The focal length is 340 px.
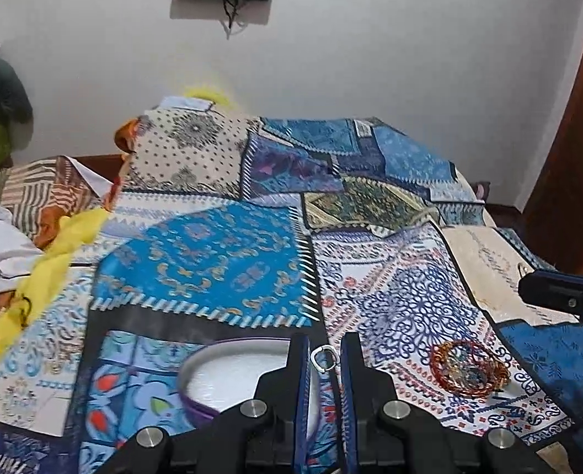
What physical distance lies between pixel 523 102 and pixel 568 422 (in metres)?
2.118

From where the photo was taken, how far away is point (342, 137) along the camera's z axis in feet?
2.848

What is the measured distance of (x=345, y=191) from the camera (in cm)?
56.5

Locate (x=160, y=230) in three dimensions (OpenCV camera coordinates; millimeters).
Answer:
(-147, -9, 361)

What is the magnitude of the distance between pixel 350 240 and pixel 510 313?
0.208m

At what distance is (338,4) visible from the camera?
4.009 feet

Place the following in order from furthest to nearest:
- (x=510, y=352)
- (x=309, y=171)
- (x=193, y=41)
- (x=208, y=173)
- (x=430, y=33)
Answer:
1. (x=430, y=33)
2. (x=193, y=41)
3. (x=309, y=171)
4. (x=208, y=173)
5. (x=510, y=352)

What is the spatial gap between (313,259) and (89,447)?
28.8cm

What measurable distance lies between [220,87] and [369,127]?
804 millimetres

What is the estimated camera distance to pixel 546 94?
5.151ft

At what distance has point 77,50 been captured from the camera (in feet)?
3.640

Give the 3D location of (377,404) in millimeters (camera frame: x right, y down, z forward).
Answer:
(22, 44, 80)

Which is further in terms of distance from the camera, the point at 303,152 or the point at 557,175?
the point at 557,175

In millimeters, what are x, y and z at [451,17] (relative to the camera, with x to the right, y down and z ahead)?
(749, -1110, 1283)

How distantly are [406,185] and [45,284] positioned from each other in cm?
67.8

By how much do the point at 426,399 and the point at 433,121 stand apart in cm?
173.0

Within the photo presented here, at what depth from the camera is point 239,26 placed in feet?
4.034

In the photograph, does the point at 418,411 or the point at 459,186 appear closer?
the point at 418,411

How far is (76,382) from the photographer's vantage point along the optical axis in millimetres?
226

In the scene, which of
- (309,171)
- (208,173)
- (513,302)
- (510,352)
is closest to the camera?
(510,352)

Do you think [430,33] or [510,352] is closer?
[510,352]

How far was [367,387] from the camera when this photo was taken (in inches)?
3.45

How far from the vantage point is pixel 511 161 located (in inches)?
72.77
